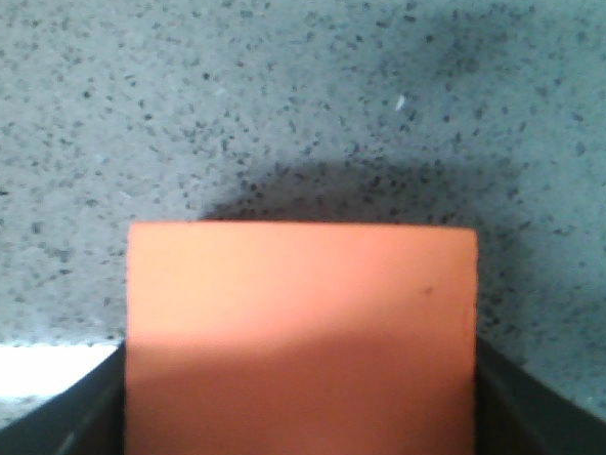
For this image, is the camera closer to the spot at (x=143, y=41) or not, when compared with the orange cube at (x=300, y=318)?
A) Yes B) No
B

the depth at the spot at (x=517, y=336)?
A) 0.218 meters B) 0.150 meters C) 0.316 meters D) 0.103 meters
B

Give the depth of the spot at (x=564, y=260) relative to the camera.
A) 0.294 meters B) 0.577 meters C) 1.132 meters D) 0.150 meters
D

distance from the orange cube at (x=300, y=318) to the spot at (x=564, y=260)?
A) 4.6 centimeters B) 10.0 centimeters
B

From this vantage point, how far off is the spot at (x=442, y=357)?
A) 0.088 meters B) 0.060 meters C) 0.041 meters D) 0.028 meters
A

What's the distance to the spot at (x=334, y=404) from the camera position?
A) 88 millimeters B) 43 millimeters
A

